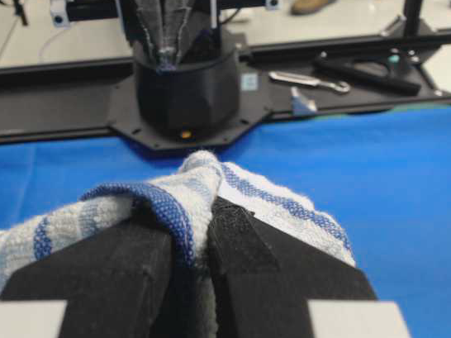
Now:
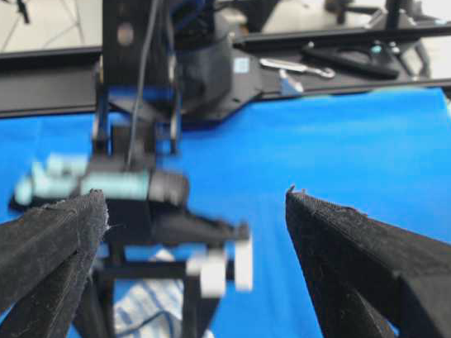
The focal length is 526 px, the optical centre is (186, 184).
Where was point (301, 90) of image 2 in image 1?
[314, 109]
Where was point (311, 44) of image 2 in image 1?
[324, 54]
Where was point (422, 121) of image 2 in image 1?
[448, 144]
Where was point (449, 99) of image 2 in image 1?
out of view
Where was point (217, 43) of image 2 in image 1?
[224, 60]
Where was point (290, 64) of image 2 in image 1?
[302, 77]
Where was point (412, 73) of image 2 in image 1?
[434, 86]
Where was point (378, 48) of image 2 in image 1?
[396, 57]
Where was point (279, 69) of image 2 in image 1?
[290, 85]
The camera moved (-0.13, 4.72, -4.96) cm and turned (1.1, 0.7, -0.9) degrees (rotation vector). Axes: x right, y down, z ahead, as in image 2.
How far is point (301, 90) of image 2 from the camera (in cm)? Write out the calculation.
Match in image 1: (314, 109)
Lens distortion: small
With the camera's turn undone = (314, 109) rotated by (-1.1, -0.7, 0.9) degrees = (308, 121)
Shift in y = 121 - 90 = 31 px
Pixels from centre = 121 - 184 = -63 px
Depth = (focal length * move down - pixels from centre * move ahead) / shift = (526 * 4.72 - (-63) * (-4.96)) / 31 = (2482.72 - 312.48) / 31 = 2170.24 / 31 = 70.0 cm
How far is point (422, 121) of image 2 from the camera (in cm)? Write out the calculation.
Match in image 1: (448, 144)
Lens distortion: small
With the camera's turn undone = (448, 144) rotated by (-1.1, -0.7, 0.9) degrees = (440, 158)
Shift in y = 158 - 121 = 37 px
Pixels from centre = 158 - 184 = -26 px
Depth = (focal length * move down - pixels from centre * move ahead) / shift = (526 * 4.72 - (-26) * (-4.96)) / 37 = (2482.72 - 128.96) / 37 = 2353.76 / 37 = 63.6 cm
